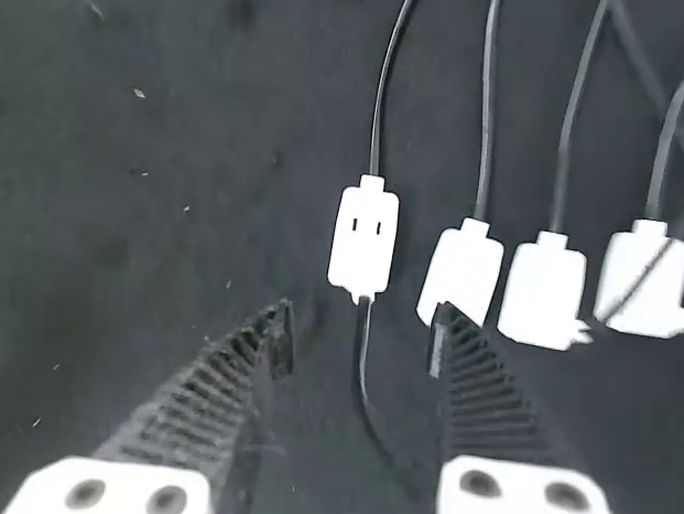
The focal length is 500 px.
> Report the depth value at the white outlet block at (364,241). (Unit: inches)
10.2 in
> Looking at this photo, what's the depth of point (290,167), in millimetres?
256 mm
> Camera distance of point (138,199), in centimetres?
25.9 cm
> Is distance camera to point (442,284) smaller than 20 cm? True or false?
false
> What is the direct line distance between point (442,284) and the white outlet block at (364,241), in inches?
1.8 in
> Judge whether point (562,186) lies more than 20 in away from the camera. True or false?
false
